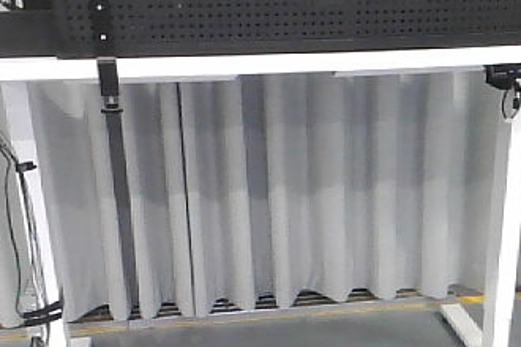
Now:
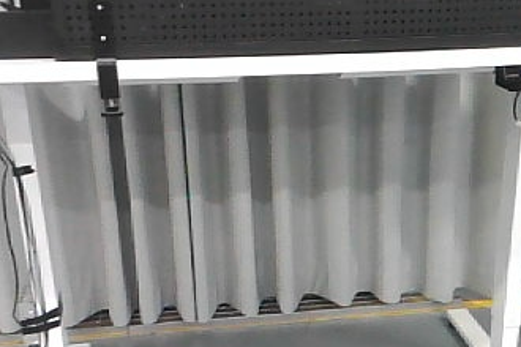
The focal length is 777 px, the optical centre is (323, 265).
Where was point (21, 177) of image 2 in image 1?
[23, 173]
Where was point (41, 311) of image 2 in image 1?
[43, 304]
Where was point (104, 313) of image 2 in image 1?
[105, 308]
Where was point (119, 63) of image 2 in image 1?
[118, 62]
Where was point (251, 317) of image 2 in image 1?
[249, 312]
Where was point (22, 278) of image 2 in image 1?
[25, 272]
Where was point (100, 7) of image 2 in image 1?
[100, 7]
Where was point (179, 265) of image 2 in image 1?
[177, 261]
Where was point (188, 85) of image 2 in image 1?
[186, 84]
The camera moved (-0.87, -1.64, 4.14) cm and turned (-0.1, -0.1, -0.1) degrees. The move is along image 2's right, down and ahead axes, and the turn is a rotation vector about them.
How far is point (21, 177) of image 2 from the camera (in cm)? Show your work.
In image 1: (23, 173)
Lens distortion: small
Without the rotation = (23, 173) rotated by (0.1, 0.1, 0.1) degrees = (25, 171)
Disparity in y = 171 - 177 = -6 px, too small to triangulate
Estimated depth ≈ 149.2 cm
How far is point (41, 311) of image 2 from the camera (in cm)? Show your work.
In image 1: (43, 304)
Lens distortion: small
Without the rotation = (43, 304) rotated by (0.1, 0.1, 0.1) degrees = (44, 302)
Disparity in y = 302 - 311 = -9 px, too small to triangulate
Estimated depth ≈ 159.6 cm
